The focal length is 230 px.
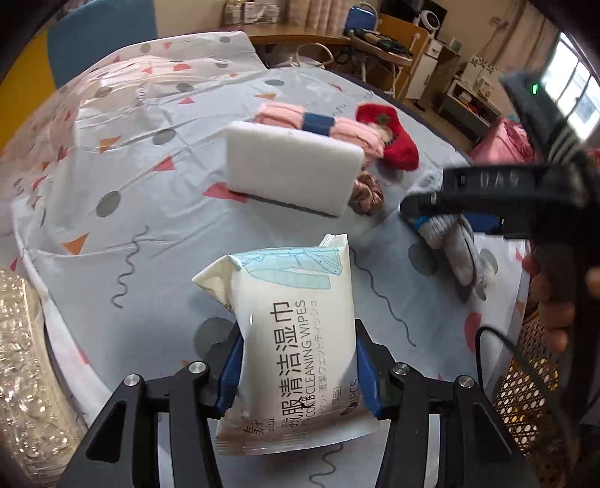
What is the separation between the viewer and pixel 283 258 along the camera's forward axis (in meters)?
0.096

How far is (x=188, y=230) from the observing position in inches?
6.29

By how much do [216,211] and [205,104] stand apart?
191 mm

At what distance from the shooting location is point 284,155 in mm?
141

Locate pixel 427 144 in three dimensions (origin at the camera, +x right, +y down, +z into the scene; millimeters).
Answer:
(188, -172, 265)

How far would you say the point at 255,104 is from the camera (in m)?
0.247

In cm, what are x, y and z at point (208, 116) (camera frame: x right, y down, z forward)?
(-11.0, -17.8, 22.5)

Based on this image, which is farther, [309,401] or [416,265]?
[416,265]

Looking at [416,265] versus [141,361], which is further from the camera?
[416,265]

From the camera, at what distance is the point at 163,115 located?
21.6 centimetres

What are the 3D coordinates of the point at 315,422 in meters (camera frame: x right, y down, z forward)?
(0.008, 0.071, 0.084)

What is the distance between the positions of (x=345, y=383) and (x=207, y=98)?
35.2 cm

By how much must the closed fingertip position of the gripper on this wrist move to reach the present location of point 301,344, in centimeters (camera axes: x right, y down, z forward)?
(0.1, -0.2, -4.3)

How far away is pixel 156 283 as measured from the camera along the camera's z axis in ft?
0.457

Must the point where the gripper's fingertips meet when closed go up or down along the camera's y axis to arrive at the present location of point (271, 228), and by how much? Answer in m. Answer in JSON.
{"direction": "up", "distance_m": 0.060}

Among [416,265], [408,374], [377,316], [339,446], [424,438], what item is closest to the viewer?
[424,438]

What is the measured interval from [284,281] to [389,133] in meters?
0.216

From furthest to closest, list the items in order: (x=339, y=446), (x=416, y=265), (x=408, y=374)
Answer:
1. (x=416, y=265)
2. (x=339, y=446)
3. (x=408, y=374)

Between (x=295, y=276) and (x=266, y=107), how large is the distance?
17.7cm

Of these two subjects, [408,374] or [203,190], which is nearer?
[408,374]

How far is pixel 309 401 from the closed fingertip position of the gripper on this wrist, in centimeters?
5.3

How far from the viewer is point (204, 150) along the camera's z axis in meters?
0.198

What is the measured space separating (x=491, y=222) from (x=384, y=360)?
0.164 meters

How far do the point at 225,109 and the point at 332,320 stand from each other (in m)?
0.280

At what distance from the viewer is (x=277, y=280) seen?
92mm

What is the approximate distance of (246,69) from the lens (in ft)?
1.079

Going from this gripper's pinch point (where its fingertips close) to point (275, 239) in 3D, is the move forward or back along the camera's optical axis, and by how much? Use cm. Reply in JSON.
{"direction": "forward", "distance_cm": 3.5}
